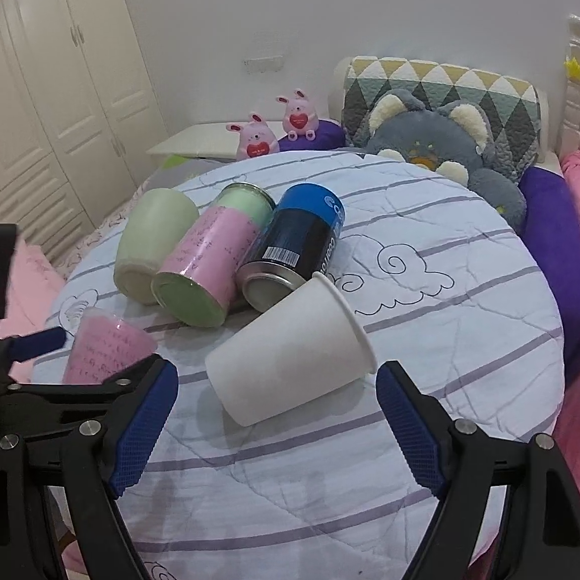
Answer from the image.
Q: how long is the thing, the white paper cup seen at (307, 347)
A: 8.4 centimeters.
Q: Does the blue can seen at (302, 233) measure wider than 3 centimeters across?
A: yes
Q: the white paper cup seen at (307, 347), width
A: Around 5.7 centimeters, I'd say.
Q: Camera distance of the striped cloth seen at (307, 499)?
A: Roughly 14.6 centimeters.
